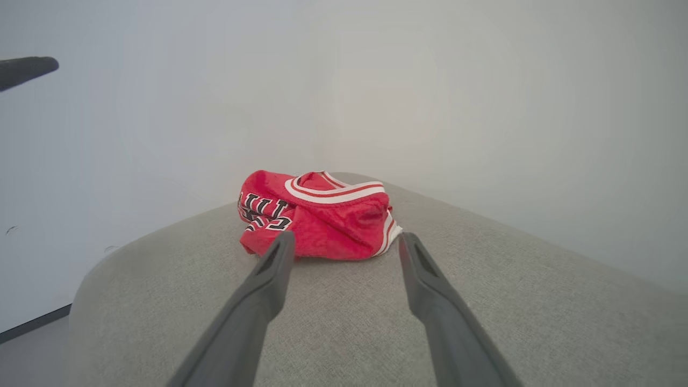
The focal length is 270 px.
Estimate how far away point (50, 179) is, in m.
0.691
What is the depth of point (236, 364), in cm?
6.2
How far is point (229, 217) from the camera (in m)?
0.422
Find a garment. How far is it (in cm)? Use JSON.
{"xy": [335, 214], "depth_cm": 28.3}
